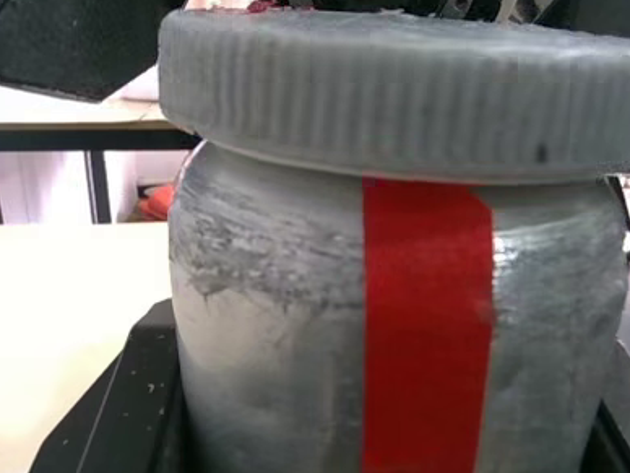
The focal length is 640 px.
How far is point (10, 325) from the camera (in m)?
0.43
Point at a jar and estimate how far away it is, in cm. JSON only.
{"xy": [390, 413], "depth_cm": 5.7}
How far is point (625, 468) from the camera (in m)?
0.06
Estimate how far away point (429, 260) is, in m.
0.06
